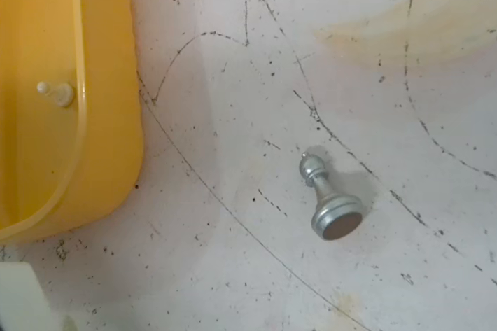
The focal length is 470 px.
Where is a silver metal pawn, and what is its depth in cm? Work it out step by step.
Location: (338, 216)
Edges: (324, 161), (341, 236)
Apparent size = sqrt((341 - 324)**2 + (236 - 161)**2) = 77 px
Physical size ~ 3.6 cm
Distance from the camera = focal length * physical size / apparent size = 470 * 3.6 / 77 = 22.0 cm
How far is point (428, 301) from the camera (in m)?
0.21
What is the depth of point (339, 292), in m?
0.23
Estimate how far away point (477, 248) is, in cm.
20.3
